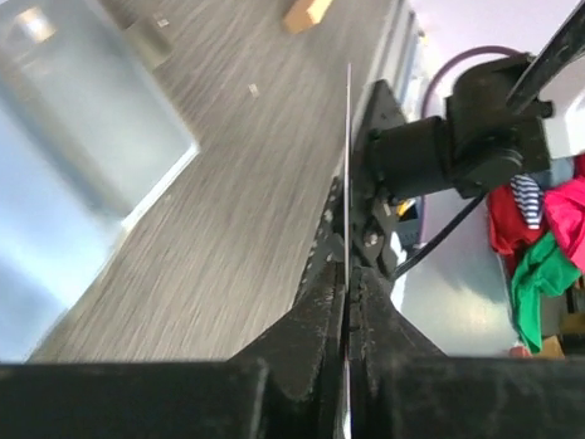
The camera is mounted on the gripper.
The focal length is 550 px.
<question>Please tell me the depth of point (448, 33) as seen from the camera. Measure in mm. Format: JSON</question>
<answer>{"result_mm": 688}</answer>
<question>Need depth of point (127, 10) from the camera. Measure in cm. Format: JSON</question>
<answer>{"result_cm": 26.5}</answer>
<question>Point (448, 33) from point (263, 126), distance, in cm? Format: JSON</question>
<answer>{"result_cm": 45.1}</answer>
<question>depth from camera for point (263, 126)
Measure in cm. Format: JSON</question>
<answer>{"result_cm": 34.2}</answer>
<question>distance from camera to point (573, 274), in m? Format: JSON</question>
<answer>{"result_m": 0.809}</answer>
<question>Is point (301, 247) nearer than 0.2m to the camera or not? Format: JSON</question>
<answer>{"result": false}</answer>
